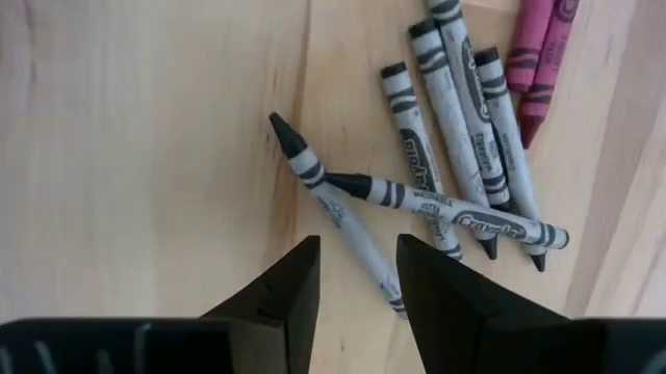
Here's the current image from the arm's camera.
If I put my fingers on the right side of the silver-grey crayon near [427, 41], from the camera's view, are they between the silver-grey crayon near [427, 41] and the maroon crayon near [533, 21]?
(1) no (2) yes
(2)
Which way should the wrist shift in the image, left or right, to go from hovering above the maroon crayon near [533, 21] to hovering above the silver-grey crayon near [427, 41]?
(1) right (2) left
(2)
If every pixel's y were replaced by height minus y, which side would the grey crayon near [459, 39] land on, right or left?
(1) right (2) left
(1)
